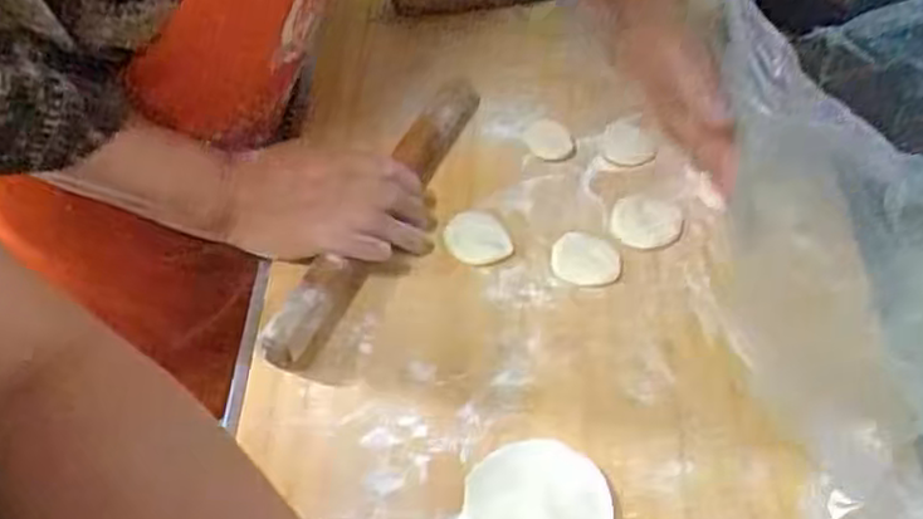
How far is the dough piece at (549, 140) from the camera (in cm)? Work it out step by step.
Edge pixels: (523, 139), (573, 139)
True span: about 3.8 cm
Span in pixels = 573 - 523 = 50 px
Focal length: about 880 px
Distance from the camera = focal length * true span / span in pixels = 880 * 3.8 / 50 = 66.9 cm
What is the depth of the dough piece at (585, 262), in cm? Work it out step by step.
Edge pixels: (550, 259), (621, 259)
True span: about 4.9 cm
Span in pixels = 621 - 550 = 71 px
Distance from the camera = focal length * true span / span in pixels = 880 * 4.9 / 71 = 60.7 cm
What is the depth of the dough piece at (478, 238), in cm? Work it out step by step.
Edge pixels: (442, 238), (511, 238)
True span: about 4.8 cm
Span in pixels = 511 - 442 = 69 px
Distance from the camera = focal length * true span / span in pixels = 880 * 4.8 / 69 = 61.2 cm
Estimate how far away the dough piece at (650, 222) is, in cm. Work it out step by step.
Edge pixels: (608, 221), (683, 221)
True span: about 5.3 cm
Span in pixels = 683 - 608 = 75 px
Distance from the camera = focal length * true span / span in pixels = 880 * 5.3 / 75 = 62.2 cm
